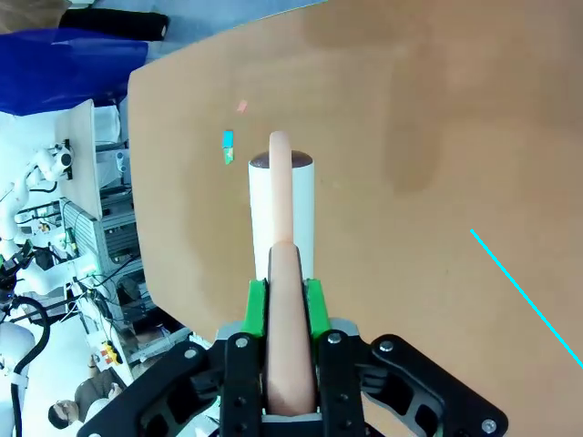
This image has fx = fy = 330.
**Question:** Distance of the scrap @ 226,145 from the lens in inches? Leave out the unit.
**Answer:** 19.6

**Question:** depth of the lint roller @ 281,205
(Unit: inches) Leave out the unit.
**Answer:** 6.9

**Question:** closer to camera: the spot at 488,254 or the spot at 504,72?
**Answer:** spot at 504,72

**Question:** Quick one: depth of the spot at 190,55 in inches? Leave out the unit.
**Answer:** 20.6

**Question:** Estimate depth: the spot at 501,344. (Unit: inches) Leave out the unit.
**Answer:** 11.2

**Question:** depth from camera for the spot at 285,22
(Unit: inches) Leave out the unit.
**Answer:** 14.9

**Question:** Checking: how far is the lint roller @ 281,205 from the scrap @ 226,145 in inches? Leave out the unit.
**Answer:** 14.1

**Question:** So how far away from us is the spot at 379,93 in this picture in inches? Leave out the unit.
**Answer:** 12.7

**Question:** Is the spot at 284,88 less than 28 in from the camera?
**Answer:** Yes.

